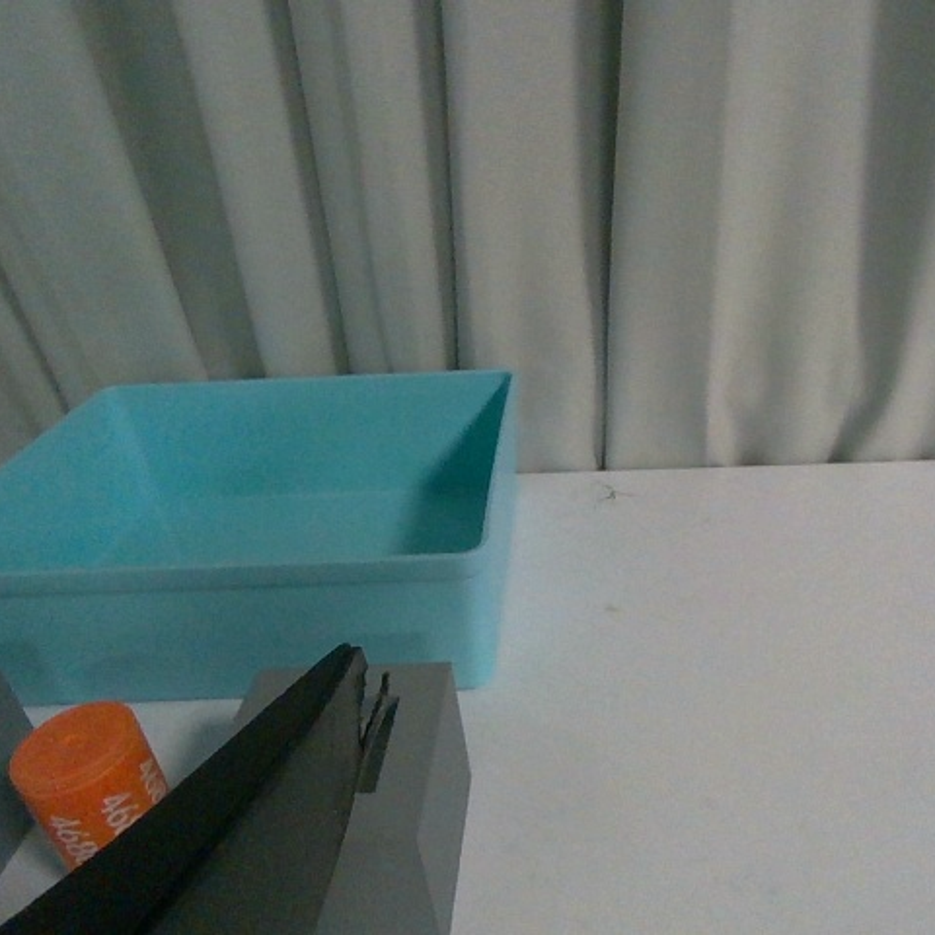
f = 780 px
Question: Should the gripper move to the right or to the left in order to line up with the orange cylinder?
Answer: left

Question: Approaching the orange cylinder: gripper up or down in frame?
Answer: down

